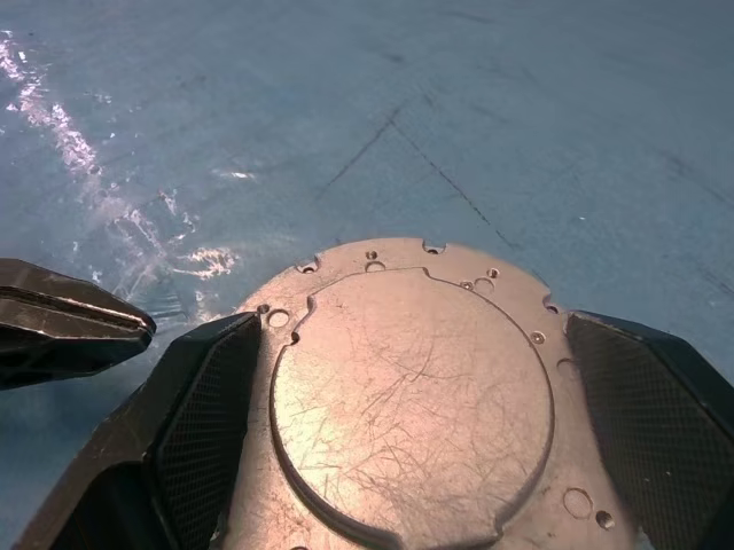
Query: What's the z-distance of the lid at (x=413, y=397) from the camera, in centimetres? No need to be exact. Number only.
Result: 9
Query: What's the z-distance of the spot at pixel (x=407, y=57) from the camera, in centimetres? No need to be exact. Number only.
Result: 25
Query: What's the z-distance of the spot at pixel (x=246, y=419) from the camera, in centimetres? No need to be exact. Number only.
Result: 9
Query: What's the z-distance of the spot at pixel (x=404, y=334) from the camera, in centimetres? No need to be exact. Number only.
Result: 10
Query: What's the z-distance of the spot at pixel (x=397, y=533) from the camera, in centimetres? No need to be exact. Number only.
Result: 7
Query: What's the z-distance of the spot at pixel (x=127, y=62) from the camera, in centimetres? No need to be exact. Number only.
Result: 26
